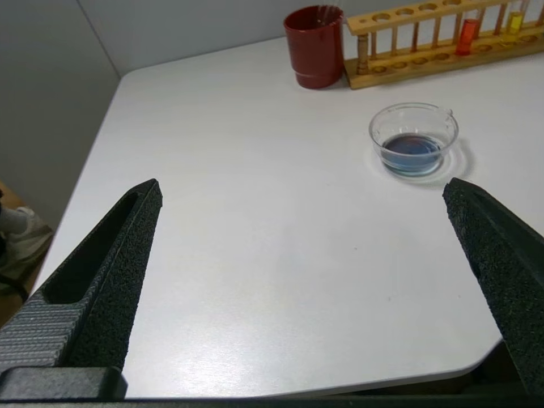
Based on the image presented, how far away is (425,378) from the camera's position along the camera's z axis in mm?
256

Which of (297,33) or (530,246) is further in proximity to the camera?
(297,33)

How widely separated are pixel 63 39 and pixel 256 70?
37.0 cm

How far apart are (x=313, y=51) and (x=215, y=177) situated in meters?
0.212

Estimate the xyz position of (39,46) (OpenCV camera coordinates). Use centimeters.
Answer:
(-42.9, -29.1, 67.0)

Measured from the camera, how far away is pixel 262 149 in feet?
1.514

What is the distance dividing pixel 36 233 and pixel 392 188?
4.419 feet

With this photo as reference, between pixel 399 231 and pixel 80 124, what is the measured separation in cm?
73.9

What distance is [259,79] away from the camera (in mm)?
581

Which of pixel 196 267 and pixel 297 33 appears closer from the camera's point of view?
pixel 196 267

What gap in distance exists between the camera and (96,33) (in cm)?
65.7

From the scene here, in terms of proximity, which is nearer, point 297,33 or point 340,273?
point 340,273

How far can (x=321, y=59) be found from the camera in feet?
1.612

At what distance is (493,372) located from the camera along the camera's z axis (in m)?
0.256

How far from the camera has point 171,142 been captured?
20.08 inches

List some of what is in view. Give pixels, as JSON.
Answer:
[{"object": "beaker", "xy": [413, 138]}]

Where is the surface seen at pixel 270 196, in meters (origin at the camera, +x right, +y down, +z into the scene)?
(-0.002, -0.008, 0.404)

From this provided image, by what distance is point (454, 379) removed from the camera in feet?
0.847
